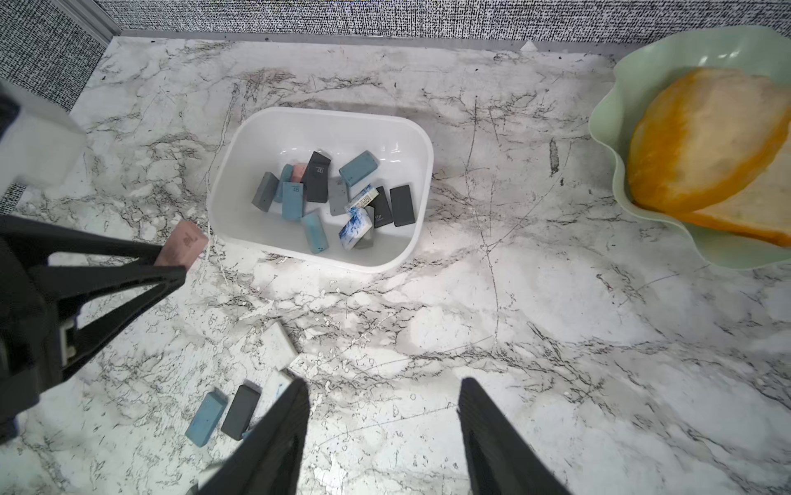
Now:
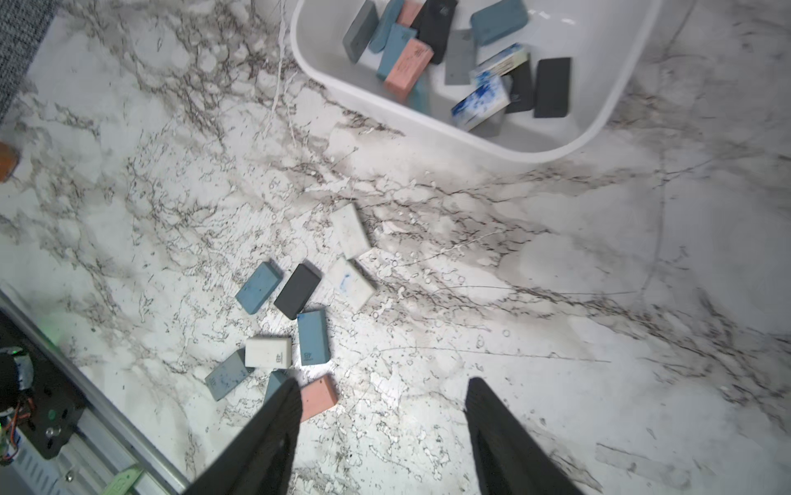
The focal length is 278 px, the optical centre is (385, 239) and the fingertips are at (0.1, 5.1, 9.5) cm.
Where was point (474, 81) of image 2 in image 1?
[348, 212]
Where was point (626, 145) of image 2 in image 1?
[459, 232]
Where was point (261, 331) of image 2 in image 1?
[212, 461]
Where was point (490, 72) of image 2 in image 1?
[356, 207]
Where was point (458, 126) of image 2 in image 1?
[344, 245]
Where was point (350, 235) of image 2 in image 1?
[279, 349]
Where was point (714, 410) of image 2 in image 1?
[565, 412]
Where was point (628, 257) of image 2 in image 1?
[480, 311]
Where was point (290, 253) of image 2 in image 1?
[231, 377]
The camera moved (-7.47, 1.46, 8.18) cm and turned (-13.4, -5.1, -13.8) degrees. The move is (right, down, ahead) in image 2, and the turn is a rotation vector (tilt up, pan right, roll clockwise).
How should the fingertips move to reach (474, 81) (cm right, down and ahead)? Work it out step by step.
Same point in image 1: (348, 212)
Lens distortion: small
Corrected for the turn = (348, 212) rotated by (13.4, 5.1, 13.8) degrees = (387, 139)
Disparity in x = 387 - 474 = -87 px
Pixels from centre = 387 - 385 = 2 px
Depth = (focal length × move right - pixels from centre × move ahead) / disparity = (278 × (-7.47) - 2 × 8.18) / (-87) = (-2076.66 - 16.36) / (-87) = -2093.02 / (-87) = 24.1 cm
Right of the camera ≈ 7.7 cm
Down from the camera ≈ -12.9 cm
Offset = (right, down, depth) - fingertips = (7.7, -12.9, 24.1) - (0.1, 5.1, 9.5) = (7.6, -18.0, 14.6) cm
Between the fingers? no
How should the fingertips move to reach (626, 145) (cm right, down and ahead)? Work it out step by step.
Same point in image 1: (459, 232)
Lens distortion: small
Corrected for the turn = (459, 232) rotated by (13.4, 5.1, 13.8) degrees = (496, 187)
Disparity in x = 496 - 626 = -130 px
Pixels from centre = 496 - 385 = 111 px
Depth = (focal length × move right - pixels from centre × move ahead) / disparity = (278 × (-7.47) - 111 × 8.18) / (-130) = (-2076.66 - 907.98) / (-130) = -2984.64 / (-130) = 23.0 cm
Right of the camera ≈ 20.1 cm
Down from the camera ≈ -7.3 cm
Offset = (right, down, depth) - fingertips = (20.1, -7.3, 23.0) - (0.1, 5.1, 9.5) = (20.0, -12.4, 13.5) cm
Between the fingers? no
